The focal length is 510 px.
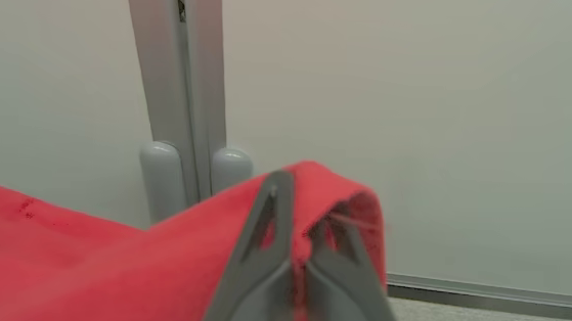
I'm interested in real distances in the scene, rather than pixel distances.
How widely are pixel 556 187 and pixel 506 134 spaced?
0.268 feet

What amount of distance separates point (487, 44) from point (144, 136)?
31.9 cm

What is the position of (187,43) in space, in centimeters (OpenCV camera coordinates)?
(-8.5, -10.2, 43.8)

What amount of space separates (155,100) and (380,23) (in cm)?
21.6

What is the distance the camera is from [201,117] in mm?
474

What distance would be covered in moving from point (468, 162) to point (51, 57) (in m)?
0.392

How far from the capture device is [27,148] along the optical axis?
517 millimetres

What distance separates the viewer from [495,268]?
54.6cm

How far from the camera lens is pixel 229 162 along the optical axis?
496 mm

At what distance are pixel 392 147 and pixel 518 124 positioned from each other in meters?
0.110

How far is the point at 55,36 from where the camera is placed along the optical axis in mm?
435

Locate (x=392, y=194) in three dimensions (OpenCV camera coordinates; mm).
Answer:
(105, 34, 501)

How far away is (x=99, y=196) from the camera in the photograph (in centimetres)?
54.6

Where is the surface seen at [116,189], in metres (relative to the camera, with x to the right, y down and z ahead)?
(-0.180, 0.031, 0.537)

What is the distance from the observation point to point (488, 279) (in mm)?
553

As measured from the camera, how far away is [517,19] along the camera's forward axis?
0.387 meters

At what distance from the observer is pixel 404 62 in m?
0.418
